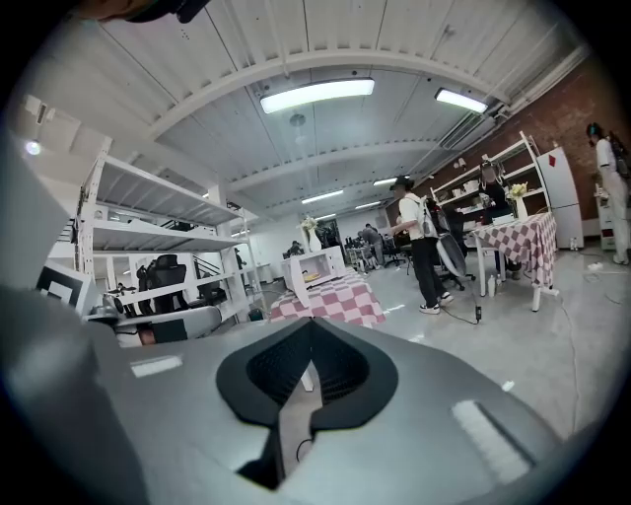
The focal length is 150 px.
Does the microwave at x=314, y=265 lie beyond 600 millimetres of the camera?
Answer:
Yes.
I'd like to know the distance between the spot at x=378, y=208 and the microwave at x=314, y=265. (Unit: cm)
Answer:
482.3 centimetres.
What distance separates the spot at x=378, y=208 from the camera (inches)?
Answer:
205.6 inches.
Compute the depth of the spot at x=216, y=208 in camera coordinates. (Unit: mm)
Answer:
1666 millimetres.
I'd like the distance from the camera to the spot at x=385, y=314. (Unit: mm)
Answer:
1778 millimetres.
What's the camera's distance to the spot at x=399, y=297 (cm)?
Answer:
210.0 centimetres.
